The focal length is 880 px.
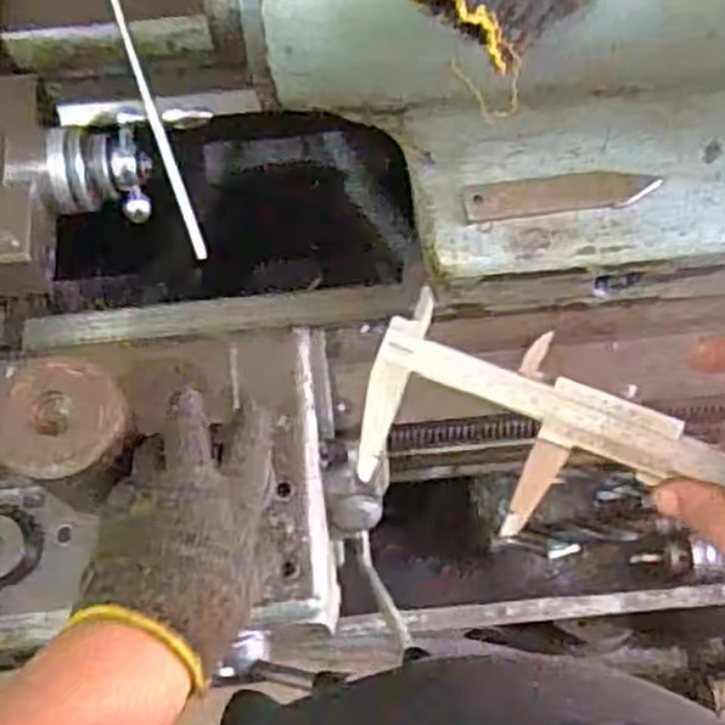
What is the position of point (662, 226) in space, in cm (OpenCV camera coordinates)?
(20.7, -9.4, 61.5)

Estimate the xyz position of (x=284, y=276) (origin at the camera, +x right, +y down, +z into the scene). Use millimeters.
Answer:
(-76, -83, 858)

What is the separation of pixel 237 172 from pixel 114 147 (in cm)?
25.8

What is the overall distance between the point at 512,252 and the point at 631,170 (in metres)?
0.101

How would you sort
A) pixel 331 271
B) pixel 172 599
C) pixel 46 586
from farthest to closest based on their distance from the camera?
pixel 331 271 > pixel 46 586 > pixel 172 599

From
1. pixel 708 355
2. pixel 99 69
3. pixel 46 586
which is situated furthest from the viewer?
pixel 99 69

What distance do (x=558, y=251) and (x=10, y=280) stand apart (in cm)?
41.3

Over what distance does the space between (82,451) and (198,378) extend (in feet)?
0.367

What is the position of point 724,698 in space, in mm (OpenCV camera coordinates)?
(483, 449, 1170)

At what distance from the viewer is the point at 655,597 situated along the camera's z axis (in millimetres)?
865

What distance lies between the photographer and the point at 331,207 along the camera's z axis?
33.20 inches

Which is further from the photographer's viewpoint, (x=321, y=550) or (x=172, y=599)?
(x=321, y=550)

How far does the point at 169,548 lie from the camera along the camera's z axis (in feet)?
1.511

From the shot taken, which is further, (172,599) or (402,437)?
(402,437)

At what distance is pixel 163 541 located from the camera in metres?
0.465

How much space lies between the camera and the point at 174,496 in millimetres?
486

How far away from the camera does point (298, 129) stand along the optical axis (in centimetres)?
82.1

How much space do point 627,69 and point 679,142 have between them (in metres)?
0.086

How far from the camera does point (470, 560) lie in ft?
3.190

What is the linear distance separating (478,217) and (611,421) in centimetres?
27.9

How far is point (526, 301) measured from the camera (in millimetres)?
672

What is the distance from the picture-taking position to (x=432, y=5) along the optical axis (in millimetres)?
462

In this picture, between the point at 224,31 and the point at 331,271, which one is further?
the point at 331,271
